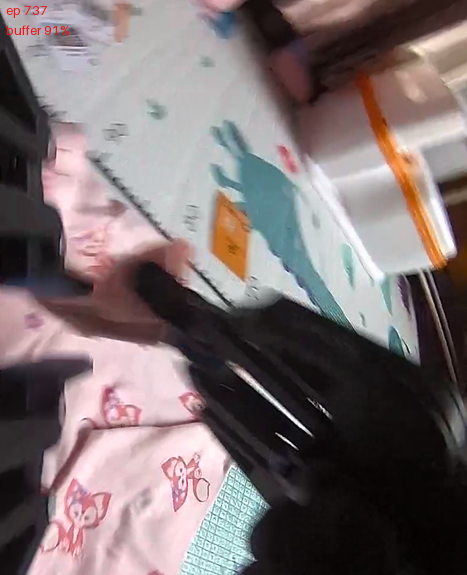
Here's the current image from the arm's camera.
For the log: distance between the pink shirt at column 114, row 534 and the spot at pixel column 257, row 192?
41.7 centimeters

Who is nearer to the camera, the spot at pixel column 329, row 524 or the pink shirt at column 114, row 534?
the spot at pixel column 329, row 524

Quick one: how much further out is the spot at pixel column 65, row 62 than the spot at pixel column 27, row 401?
22.6 centimeters

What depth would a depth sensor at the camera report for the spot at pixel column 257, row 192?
53.6 centimeters

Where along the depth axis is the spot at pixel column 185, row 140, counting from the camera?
43.5 centimeters

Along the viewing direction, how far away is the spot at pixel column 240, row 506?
33.7 centimeters

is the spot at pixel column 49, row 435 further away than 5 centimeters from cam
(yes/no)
yes

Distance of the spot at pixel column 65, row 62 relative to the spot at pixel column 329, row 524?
36.9 centimeters

